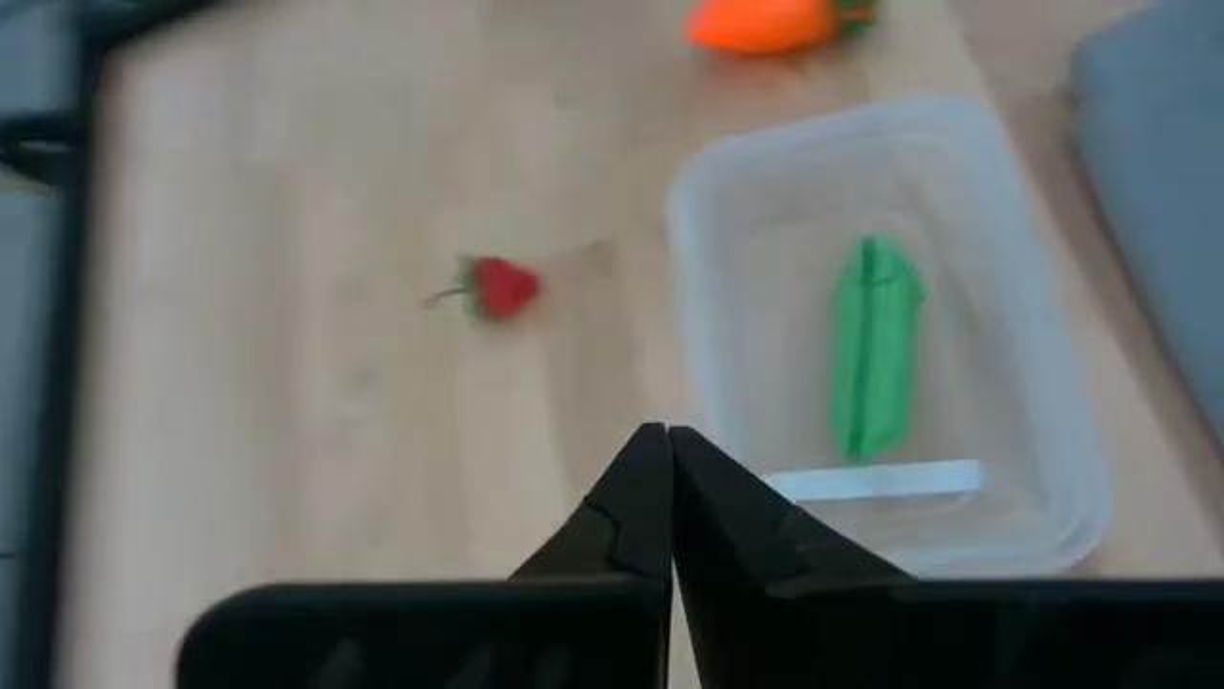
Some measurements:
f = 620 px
[request] Taking error as where the robot ended minus where it should be, in image x increasing rightward: if it should be at the green pod but ended at the small red strawberry at (500, 286), is the error positive or negative?
[reply] negative
[request] Sweeping the small red strawberry at (500, 286) closer to the green pod: fingers go on which side of the small red strawberry at (500, 286), right or left, in the camera view?
[reply] left
